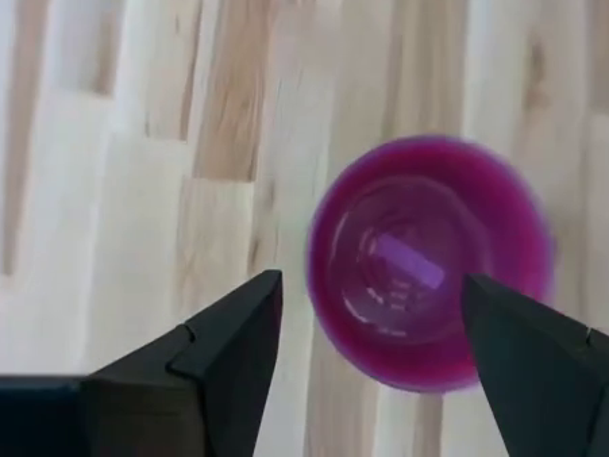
Where's the purple bowl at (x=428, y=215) relative to the claw, left or right? right
how far is the purple bowl in front of gripper along the direction its pointing about 5.1 inches
